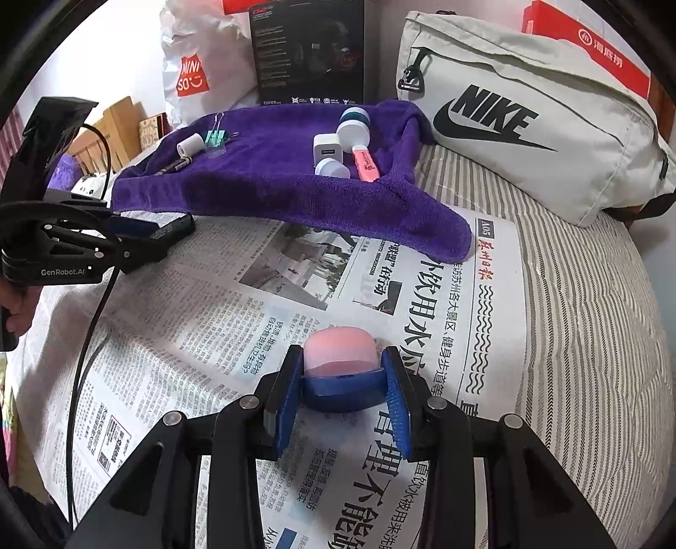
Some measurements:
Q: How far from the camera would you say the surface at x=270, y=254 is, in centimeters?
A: 17.1 cm.
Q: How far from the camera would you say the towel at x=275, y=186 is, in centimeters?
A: 16.6 cm.
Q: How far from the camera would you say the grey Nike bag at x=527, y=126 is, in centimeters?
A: 17.1 cm.
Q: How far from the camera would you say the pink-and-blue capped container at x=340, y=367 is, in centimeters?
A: 10.6 cm.
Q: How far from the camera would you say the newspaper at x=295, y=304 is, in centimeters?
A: 14.5 cm.
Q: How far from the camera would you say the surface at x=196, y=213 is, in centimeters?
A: 20.2 cm.
